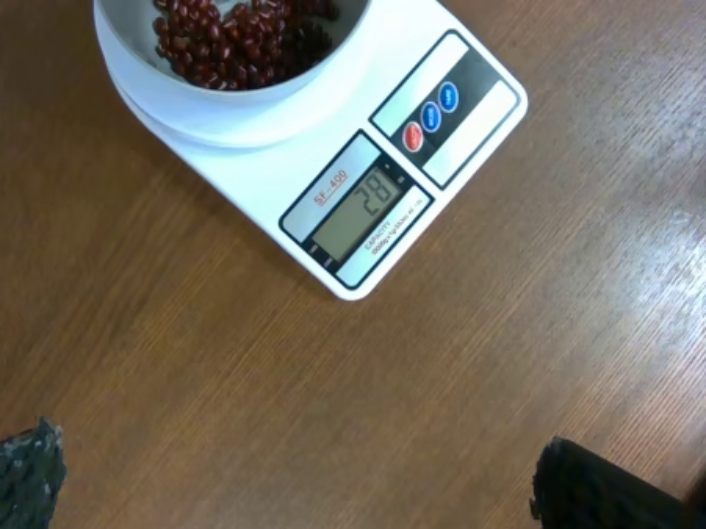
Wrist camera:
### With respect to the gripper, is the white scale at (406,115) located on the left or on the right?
Right!

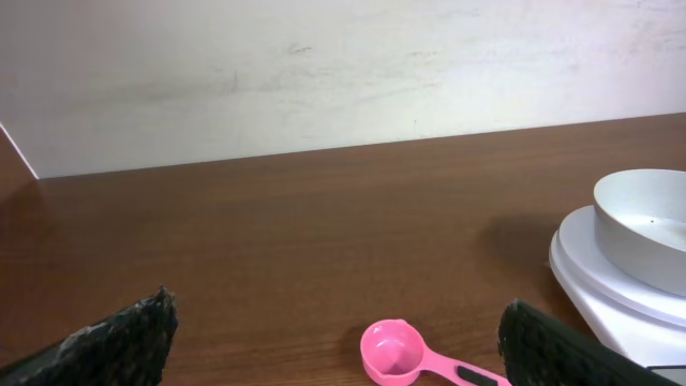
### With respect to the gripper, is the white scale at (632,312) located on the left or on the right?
Right!

